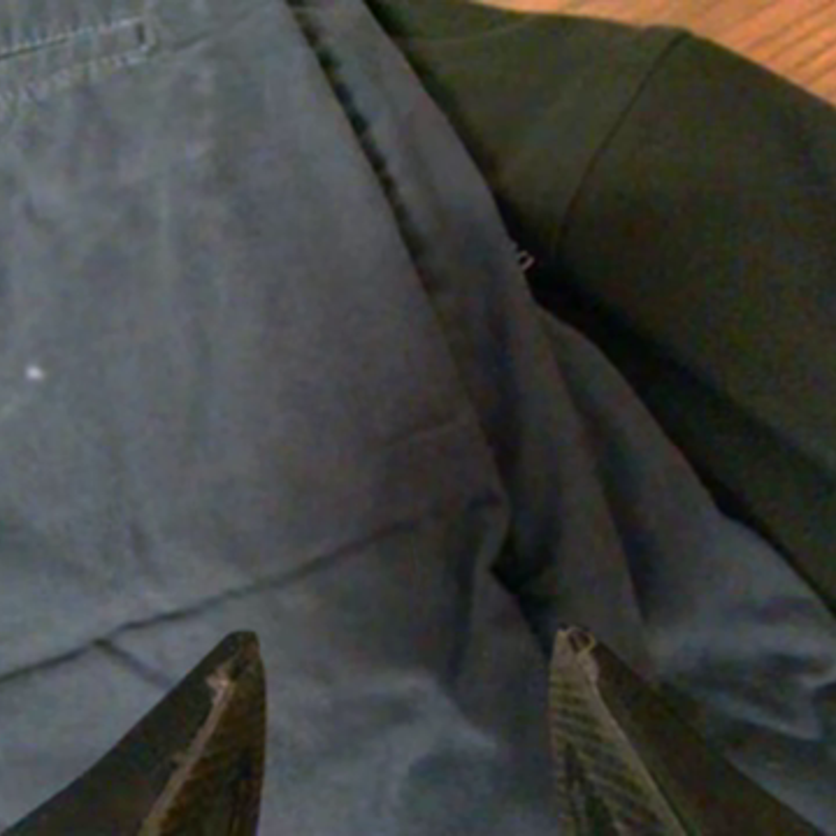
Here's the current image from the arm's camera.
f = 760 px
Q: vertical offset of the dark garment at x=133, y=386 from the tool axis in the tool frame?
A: Up: 1.0 cm.
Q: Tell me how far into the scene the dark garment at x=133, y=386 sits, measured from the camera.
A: Roughly 16.0 cm.
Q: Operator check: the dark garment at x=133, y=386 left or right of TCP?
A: Left.
